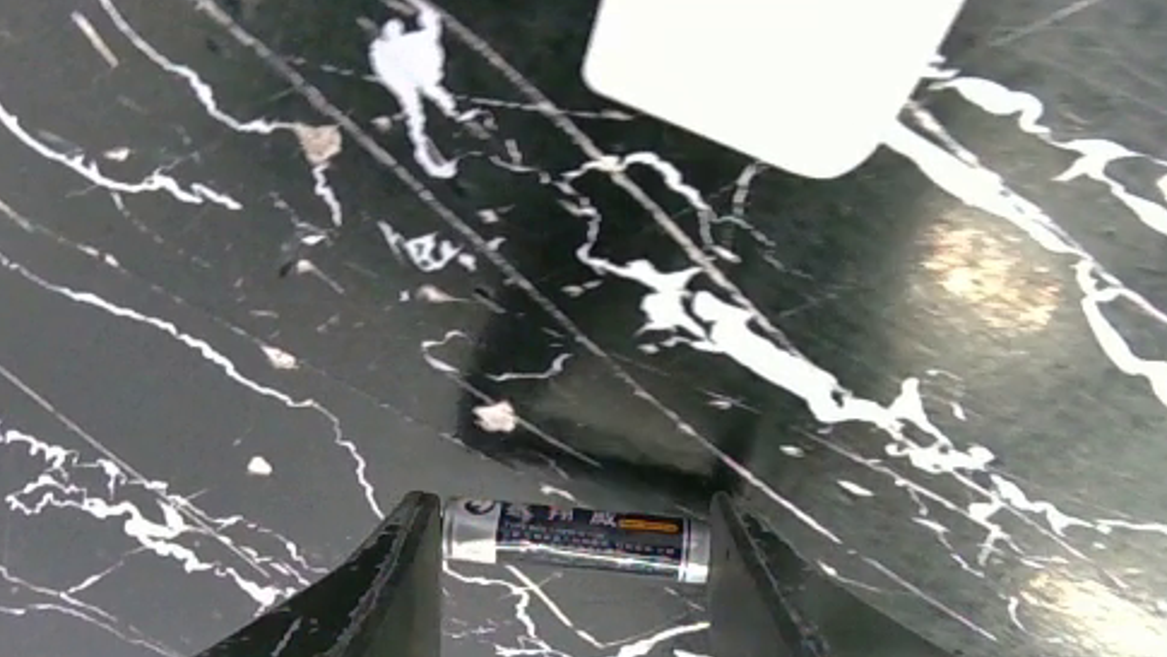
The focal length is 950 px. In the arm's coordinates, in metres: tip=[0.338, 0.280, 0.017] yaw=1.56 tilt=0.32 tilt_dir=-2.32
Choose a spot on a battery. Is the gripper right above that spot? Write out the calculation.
Battery: at (482, 528)
Spot straight below the gripper: (588, 519)
Offset right in the image ≈ -0.017 m
Offset up in the image ≈ -0.003 m
Image right, in the arm's axes = (cos(yaw), sin(yaw)) = (cos(1.56), sin(1.56)) = (0.011, 1.000)
Image up, in the arm's axes = (-sin(yaw), cos(yaw)) = (-1.000, 0.011)
Move = offset right × image right + offset up × image up = -0.017 × (0.011, 1.000) + (-0.003) × (-1.000, 0.011) = (0.003, -0.017) m
Goal = tip + move = (0.338, 0.280) + (0.003, -0.017) = (0.341, 0.263) m
Length of the move = √(0.003² + (-0.017)²) = 0.017 m
Lined up (within 0.02 m)? 0.017 < 0.02, so yes
